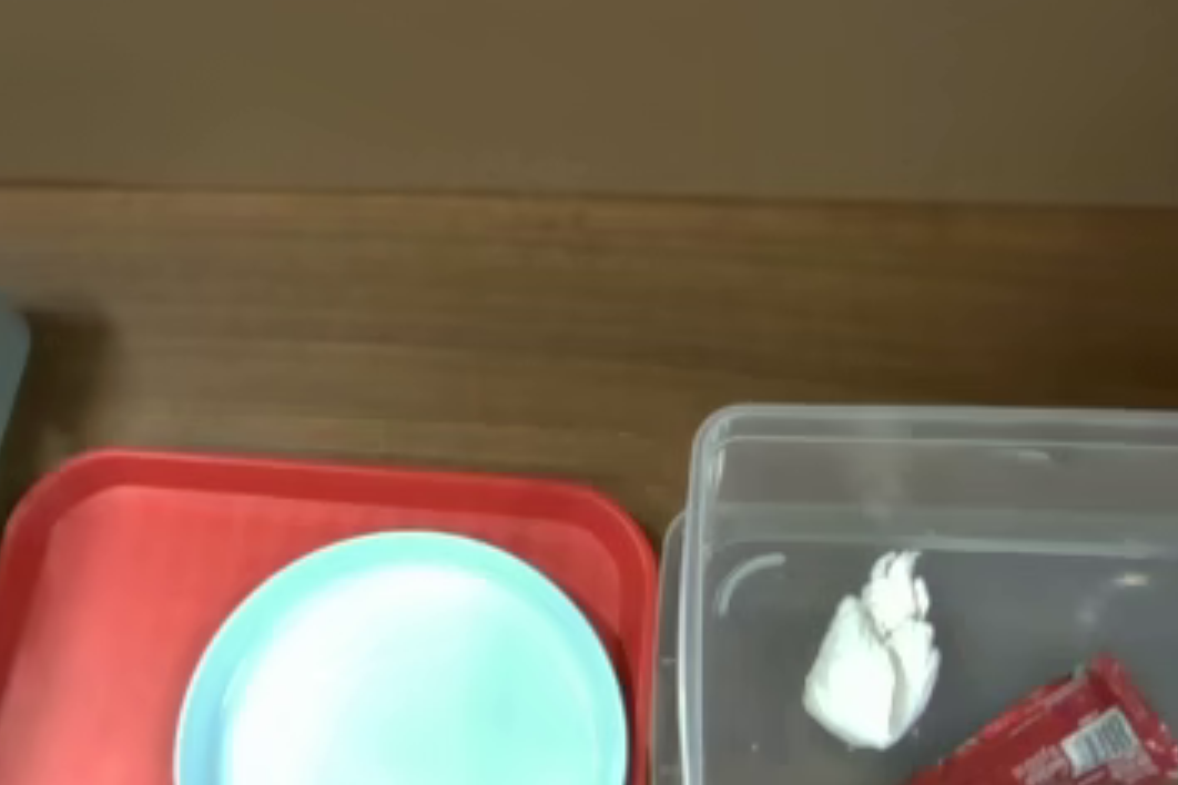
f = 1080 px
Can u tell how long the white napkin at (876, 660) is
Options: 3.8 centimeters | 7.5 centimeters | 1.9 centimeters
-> 7.5 centimeters
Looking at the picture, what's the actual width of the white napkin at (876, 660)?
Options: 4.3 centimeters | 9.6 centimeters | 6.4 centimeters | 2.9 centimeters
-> 4.3 centimeters
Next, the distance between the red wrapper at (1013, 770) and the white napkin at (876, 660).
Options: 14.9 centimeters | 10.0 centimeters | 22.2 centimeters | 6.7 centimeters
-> 6.7 centimeters
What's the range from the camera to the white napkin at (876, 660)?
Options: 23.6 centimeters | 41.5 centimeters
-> 41.5 centimeters
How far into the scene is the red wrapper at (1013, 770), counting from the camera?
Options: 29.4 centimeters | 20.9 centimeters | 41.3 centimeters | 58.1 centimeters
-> 41.3 centimeters
